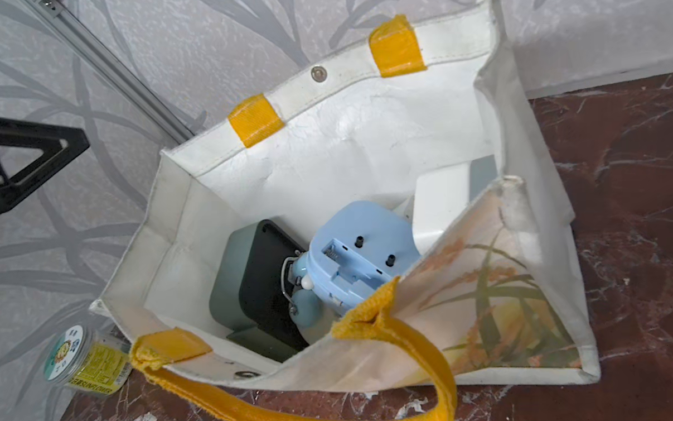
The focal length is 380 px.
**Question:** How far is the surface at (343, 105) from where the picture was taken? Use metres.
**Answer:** roughly 0.336m

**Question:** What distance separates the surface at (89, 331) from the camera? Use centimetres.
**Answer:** roughly 57.1cm

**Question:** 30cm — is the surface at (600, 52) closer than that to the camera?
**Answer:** no

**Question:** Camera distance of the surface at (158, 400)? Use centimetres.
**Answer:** roughly 53.1cm

